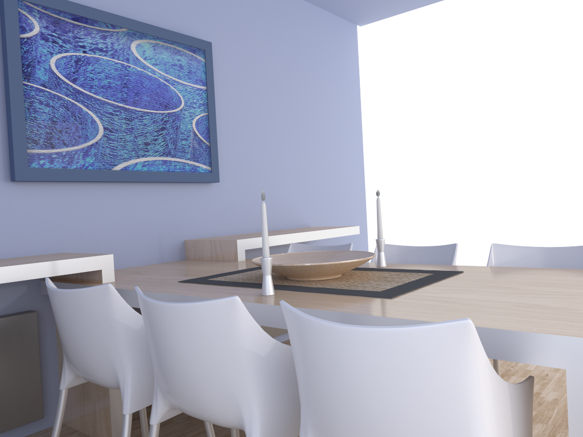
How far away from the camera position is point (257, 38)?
12.1ft

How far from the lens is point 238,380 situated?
1281 millimetres

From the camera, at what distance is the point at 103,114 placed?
2647mm

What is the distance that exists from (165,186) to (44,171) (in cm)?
75

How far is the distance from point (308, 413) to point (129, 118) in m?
2.12

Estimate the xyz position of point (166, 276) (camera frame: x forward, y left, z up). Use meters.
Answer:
(2.31, 0.57, -0.27)

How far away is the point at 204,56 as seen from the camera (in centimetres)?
320

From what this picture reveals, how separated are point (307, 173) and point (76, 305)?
2.67m

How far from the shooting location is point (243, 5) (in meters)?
3.58

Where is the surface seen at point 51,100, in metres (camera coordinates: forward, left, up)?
(2.44, 1.16, 0.57)

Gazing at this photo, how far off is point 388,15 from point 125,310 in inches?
153

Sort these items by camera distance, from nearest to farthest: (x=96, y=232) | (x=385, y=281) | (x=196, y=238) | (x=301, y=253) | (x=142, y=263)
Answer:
(x=385, y=281)
(x=301, y=253)
(x=96, y=232)
(x=142, y=263)
(x=196, y=238)

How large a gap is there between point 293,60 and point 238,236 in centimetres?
166

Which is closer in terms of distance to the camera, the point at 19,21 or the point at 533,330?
the point at 533,330

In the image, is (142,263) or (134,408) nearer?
(134,408)

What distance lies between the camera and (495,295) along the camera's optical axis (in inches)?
57.4

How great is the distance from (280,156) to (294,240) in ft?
2.91

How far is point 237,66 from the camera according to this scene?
3523 millimetres

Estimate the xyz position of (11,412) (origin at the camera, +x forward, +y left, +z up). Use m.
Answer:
(2.25, 1.25, -0.86)

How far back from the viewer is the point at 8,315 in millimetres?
2278

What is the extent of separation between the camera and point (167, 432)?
2323 millimetres

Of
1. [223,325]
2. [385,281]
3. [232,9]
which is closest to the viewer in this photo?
[223,325]

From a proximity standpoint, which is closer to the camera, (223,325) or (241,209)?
(223,325)
